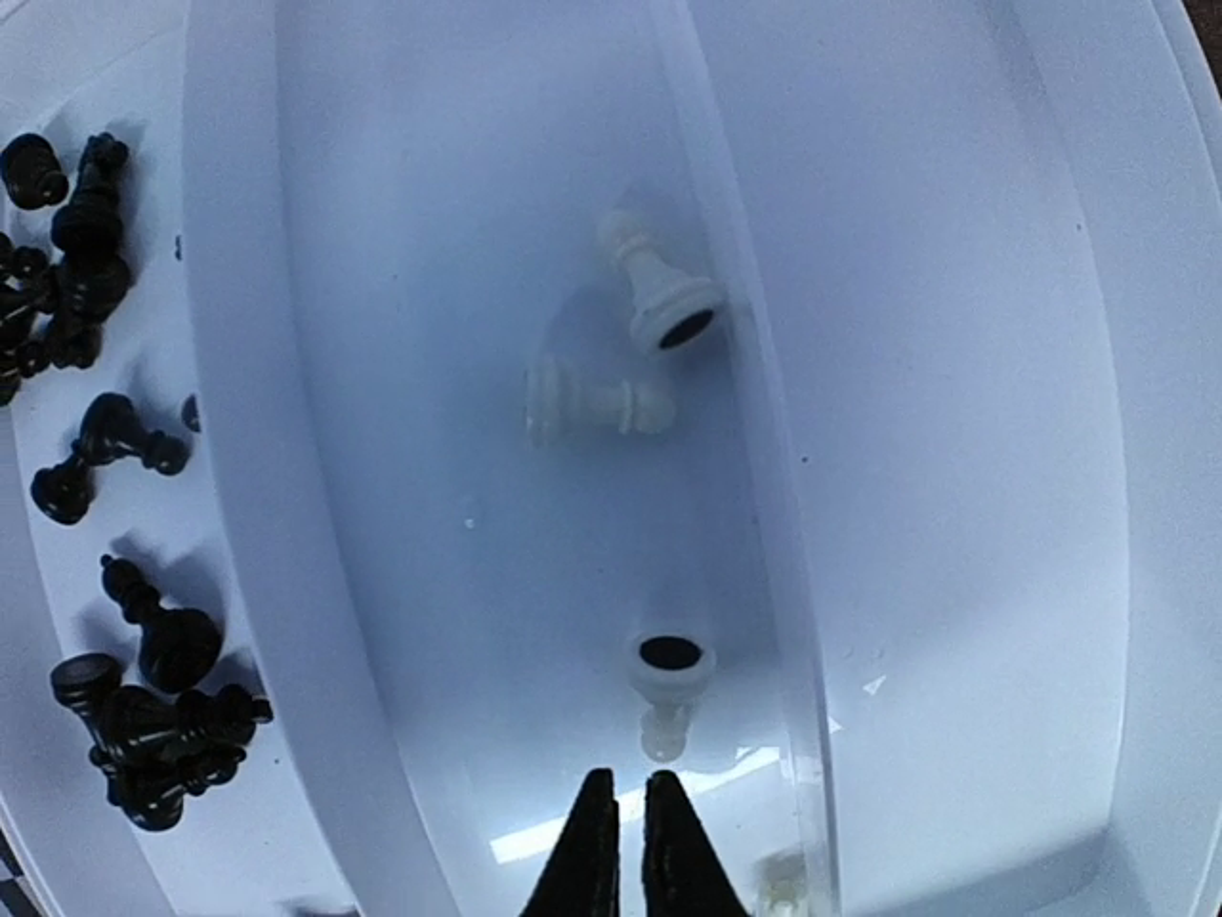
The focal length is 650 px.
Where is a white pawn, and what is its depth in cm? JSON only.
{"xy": [562, 402], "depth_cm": 11.1}
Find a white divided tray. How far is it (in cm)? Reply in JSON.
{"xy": [927, 495], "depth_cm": 10.9}
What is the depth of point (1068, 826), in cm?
11.2
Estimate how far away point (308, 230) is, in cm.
11.1
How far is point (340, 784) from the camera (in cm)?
10.4
